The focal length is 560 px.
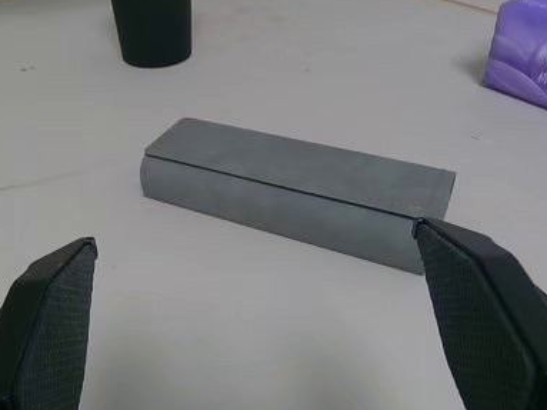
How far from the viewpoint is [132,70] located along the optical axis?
0.476 metres

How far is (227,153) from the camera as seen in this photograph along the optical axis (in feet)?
1.002

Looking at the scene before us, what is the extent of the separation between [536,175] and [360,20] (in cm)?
29.5

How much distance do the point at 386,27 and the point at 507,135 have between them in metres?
0.221

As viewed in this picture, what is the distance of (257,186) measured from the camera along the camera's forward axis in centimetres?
29.0

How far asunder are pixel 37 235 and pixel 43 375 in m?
0.217

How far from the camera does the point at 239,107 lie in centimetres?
41.3

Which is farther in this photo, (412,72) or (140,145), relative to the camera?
(412,72)

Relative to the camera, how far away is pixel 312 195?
27.9 centimetres

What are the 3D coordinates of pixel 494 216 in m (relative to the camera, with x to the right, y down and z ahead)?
(0.116, 0.006, 0.309)

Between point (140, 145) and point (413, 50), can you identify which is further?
point (413, 50)

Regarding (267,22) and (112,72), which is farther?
(267,22)

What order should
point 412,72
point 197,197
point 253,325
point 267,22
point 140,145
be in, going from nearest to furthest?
point 253,325 < point 197,197 < point 140,145 < point 412,72 < point 267,22

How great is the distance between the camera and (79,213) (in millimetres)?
305

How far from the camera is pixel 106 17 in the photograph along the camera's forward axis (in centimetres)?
59.6

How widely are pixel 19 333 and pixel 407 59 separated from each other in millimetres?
456

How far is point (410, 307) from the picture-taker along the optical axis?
25.2 centimetres

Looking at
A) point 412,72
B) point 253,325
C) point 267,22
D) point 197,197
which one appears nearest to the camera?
point 253,325

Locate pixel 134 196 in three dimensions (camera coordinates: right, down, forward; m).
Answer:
(-0.080, -0.005, 0.319)

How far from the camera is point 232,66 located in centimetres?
48.0

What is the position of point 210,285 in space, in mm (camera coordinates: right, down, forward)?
(-29, 37, 260)

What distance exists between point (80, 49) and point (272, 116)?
0.230m

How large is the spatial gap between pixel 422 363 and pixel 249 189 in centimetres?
11.9
